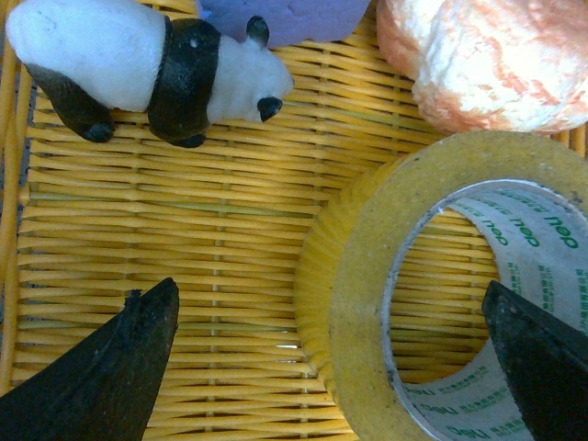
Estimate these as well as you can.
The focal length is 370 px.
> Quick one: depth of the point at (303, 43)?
0.15 meters
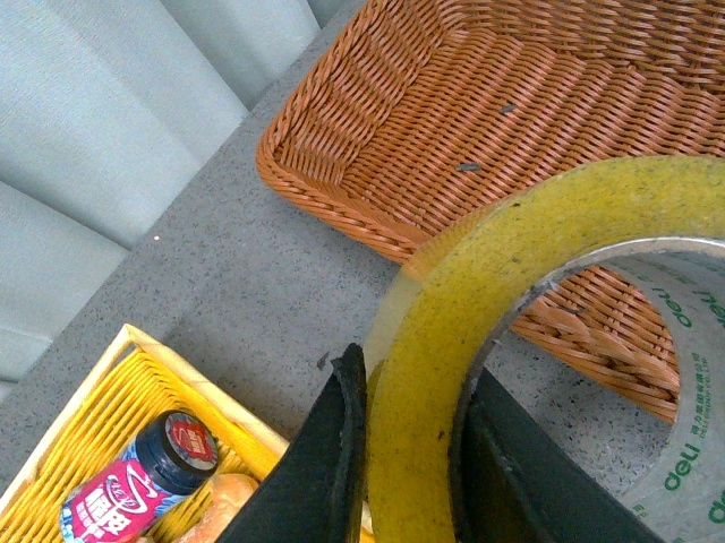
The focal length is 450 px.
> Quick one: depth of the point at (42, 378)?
0.36 meters
